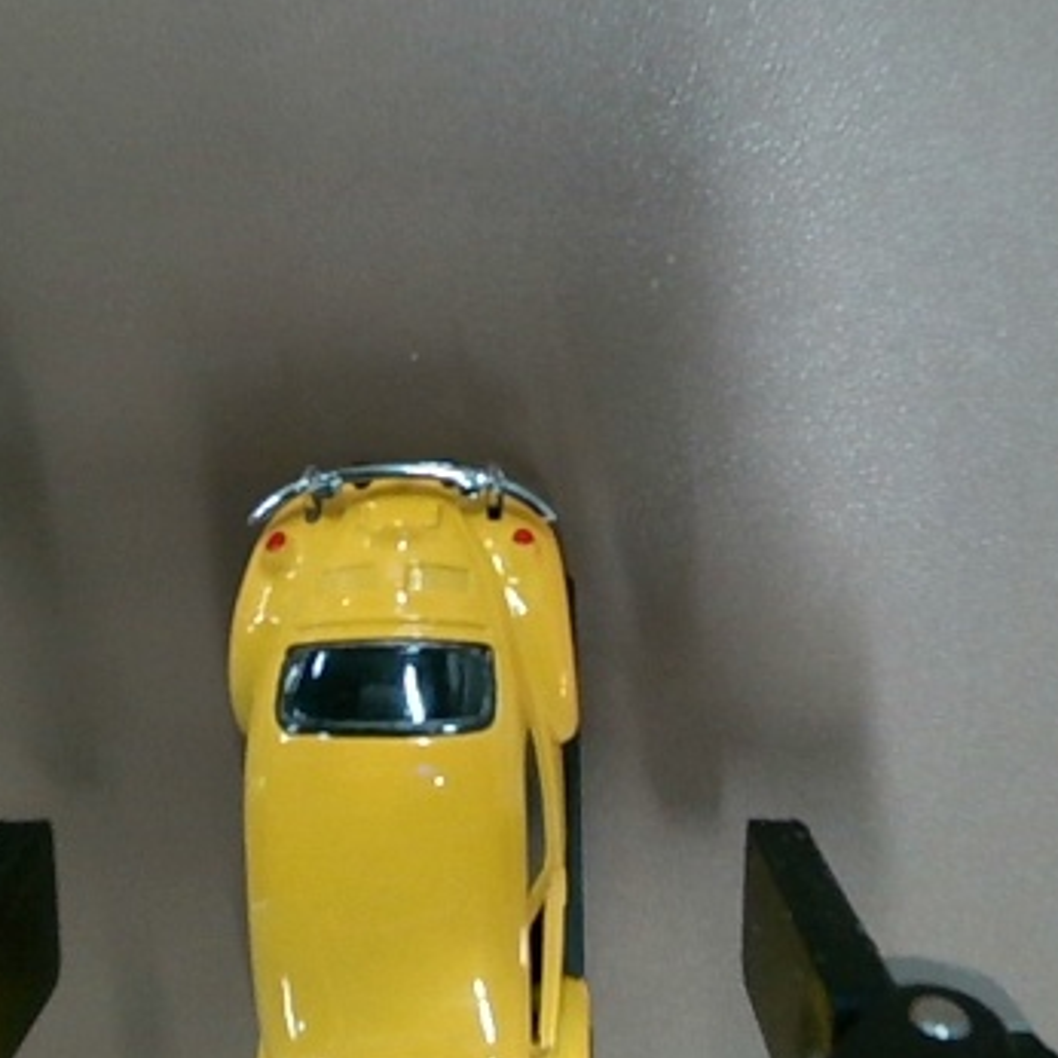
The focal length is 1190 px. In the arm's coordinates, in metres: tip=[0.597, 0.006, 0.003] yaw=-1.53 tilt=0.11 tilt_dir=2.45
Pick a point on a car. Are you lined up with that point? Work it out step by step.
Car: at (405, 845)
Going straight down, the gripper lands at: (403, 846)
Error right in the picture ≈ 0.005 m
Error up in the picture ≈ 0.017 m
Picture right, in the arm's axes = (cos(yaw), sin(yaw)) = (cos(-1.53), sin(-1.53)) = (0.041, -0.999)
Picture up, in the arm's axes = (-sin(yaw), cos(yaw)) = (0.999, 0.041)
Move = error right · picture right + error up · picture up = 0.005 · (0.041, -0.999) + 0.017 · (0.999, 0.041) = (0.017, -0.004) m
Target = tip + move = (0.597, 0.006) + (0.017, -0.004) = (0.614, 0.002) m
Distance to move = √(0.017² + (-0.004)²) = 0.017 m
Lined up (within 0.02 m)? 0.017 < 0.02, so yes
